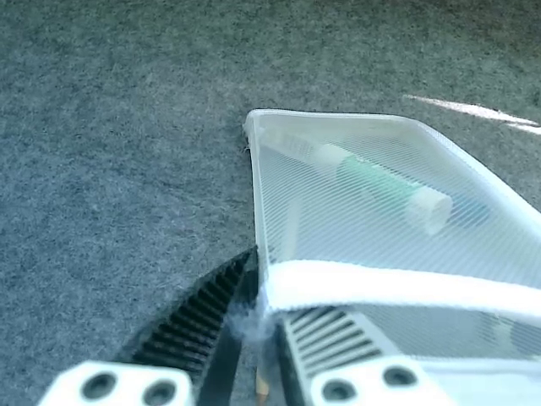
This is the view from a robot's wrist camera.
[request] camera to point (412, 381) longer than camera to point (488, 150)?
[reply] no
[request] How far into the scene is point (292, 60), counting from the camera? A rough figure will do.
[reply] 12 inches
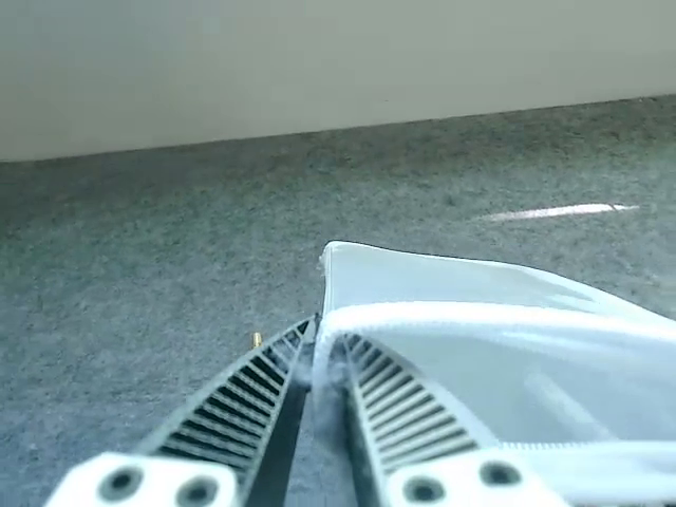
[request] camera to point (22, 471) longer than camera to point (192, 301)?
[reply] no
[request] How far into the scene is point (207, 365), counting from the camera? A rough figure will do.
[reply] 12 inches
